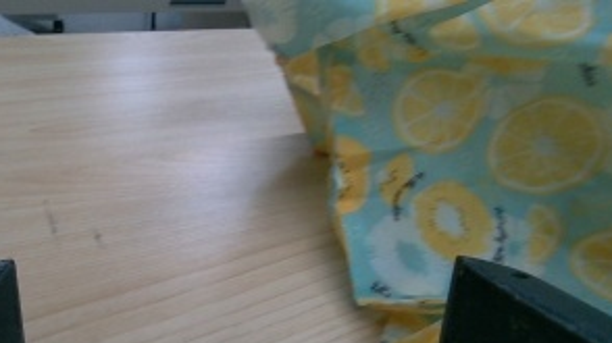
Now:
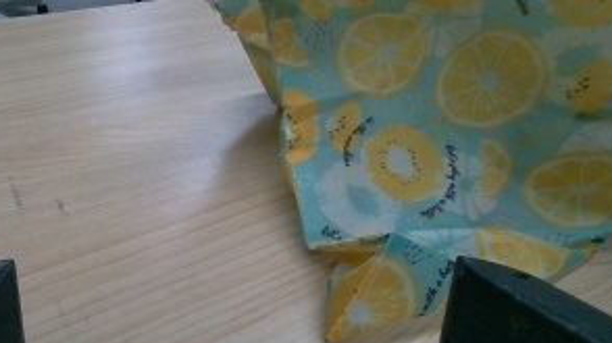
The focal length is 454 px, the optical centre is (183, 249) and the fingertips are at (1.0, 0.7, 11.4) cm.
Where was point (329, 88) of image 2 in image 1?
[383, 140]
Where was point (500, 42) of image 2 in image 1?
[559, 110]
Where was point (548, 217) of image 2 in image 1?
[595, 288]
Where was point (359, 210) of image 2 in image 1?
[408, 268]
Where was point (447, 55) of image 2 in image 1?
[502, 117]
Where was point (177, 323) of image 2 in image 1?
out of view
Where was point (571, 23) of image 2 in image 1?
out of view
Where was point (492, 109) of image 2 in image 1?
[544, 175]
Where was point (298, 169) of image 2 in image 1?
[348, 220]
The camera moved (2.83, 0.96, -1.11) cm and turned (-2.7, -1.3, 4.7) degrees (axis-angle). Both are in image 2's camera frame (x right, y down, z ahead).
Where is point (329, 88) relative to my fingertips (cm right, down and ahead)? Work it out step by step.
In image 1: (383, 140)
Lens distortion: small
Corrected for the turn = (383, 140) rotated by (2.7, 1.3, -4.7) degrees = (387, 99)
Shift in x = 387 - 329 = 58 px
Pixels from centre = 387 - 183 = 204 px
Depth = (focal length × move right - pixels from centre × move ahead) / shift = (454 × 2.83 - 204 × (-1.11)) / 58 = (1284.82 - (-226.44)) / 58 = 1511.26 / 58 = 26.1 cm
Right of the camera = (x - centre x) × depth / focal length = (329 - 183) × 26.1 / 454 = 8.4 cm
Down from the camera = (y - centre y) × depth / focal length = (88 - 249) × 26.1 / 454 = -9.3 cm
Offset = (right, down, depth) - fingertips = (8.4, -9.3, 26.1) - (1.0, 0.7, 11.4) = (7.4, -10.0, 14.7) cm
Would closing now pinch that exact spot? no
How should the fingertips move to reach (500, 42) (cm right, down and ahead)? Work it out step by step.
In image 1: (559, 110)
Lens distortion: small
Corrected for the turn = (559, 110) rotated by (2.7, 1.3, -4.7) degrees = (569, 51)
Shift in x = 569 - 500 = 69 px
Pixels from centre = 569 - 183 = 386 px
Depth = (focal length × move right - pixels from centre × move ahead) / shift = (454 × 2.83 - 386 × (-1.11)) / 69 = (1284.82 - (-428.46)) / 69 = 1713.28 / 69 = 24.8 cm
Right of the camera ≈ 17.6 cm
Down from the camera ≈ -11.5 cm
Offset = (right, down, depth) - fingertips = (17.6, -11.5, 24.8) - (1.0, 0.7, 11.4) = (16.6, -12.2, 13.4) cm
Would closing now pinch that exact spot? no
